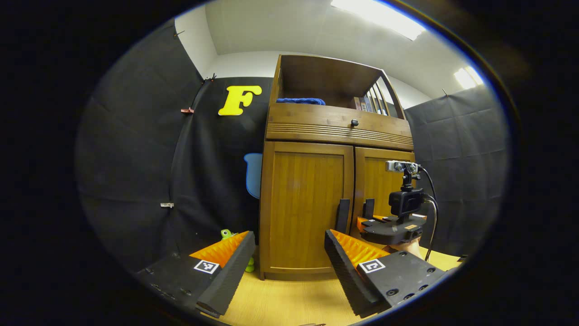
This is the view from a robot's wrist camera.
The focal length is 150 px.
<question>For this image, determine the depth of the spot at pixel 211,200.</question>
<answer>0.804 m</answer>
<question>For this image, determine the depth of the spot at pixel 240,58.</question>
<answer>1.097 m</answer>
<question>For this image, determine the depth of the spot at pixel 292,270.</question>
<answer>0.384 m</answer>
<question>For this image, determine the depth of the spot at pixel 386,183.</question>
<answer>0.404 m</answer>
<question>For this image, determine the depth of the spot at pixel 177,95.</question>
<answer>0.641 m</answer>
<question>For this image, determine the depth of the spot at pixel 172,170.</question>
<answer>0.708 m</answer>
